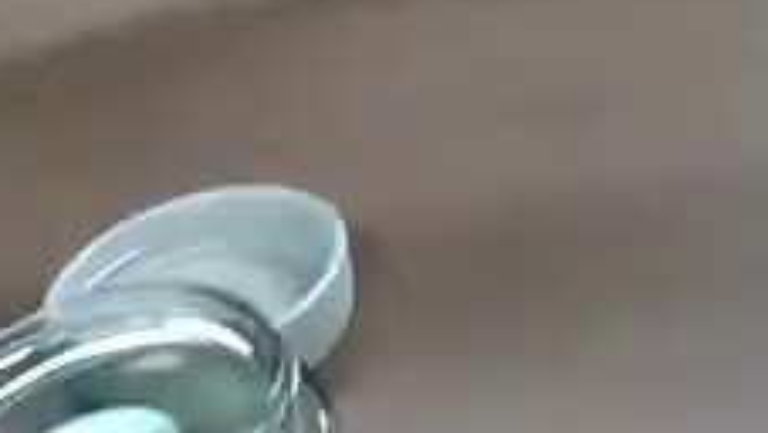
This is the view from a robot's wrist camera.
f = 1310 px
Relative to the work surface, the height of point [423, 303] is 0.0 centimeters.
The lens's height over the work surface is 19.7 centimeters.
